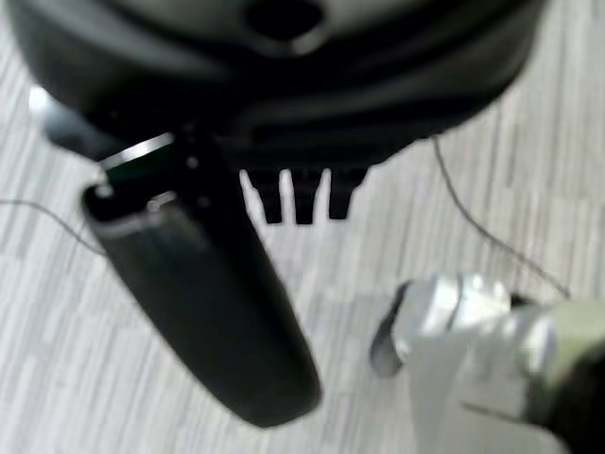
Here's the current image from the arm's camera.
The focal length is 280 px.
the surface at [574, 296] z distance from camera (cm) ... 53.3
the surface at [284, 143] camera depth (cm) ... 6.7
camera depth of the surface at [439, 171] (cm) ... 61.1
sensor-to-surface at [560, 205] distance (cm) ... 56.5
the surface at [19, 299]-the surface at [397, 294] closer to camera ... surface at [397, 294]
the surface at [414, 179] depth estimate (cm) ... 61.6
direct distance the surface at [560, 205]–the surface at [19, 299] (cm) ... 127.4
